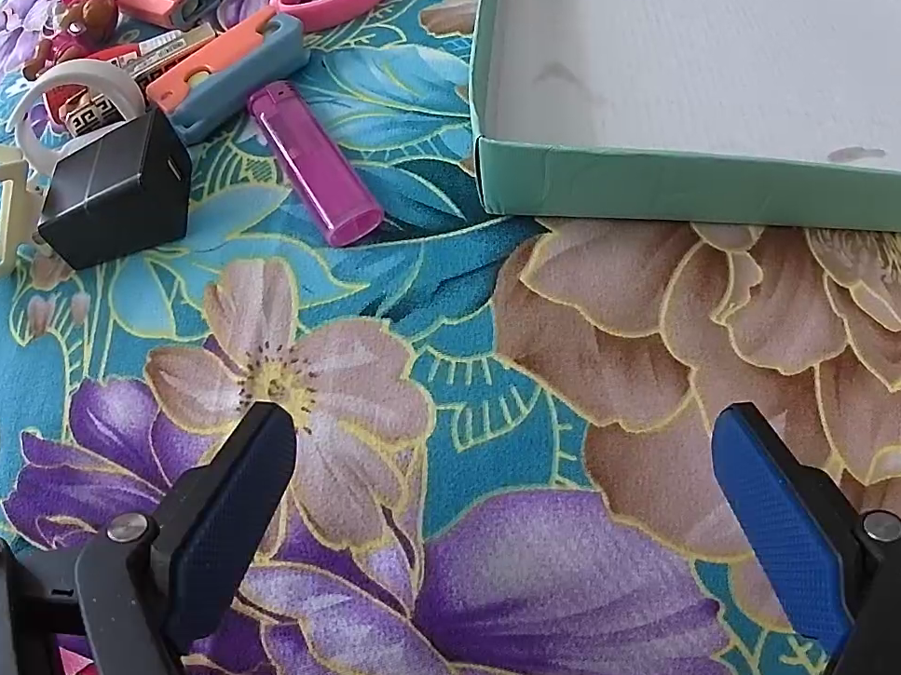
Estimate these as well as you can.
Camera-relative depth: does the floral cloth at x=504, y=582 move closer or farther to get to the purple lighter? farther
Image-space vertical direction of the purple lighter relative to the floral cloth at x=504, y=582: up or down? up
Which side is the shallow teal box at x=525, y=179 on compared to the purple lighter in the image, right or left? right
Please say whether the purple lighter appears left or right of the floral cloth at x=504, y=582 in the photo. left
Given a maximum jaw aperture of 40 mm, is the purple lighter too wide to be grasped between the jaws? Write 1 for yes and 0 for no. 0
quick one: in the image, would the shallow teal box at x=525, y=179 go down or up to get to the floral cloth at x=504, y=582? down
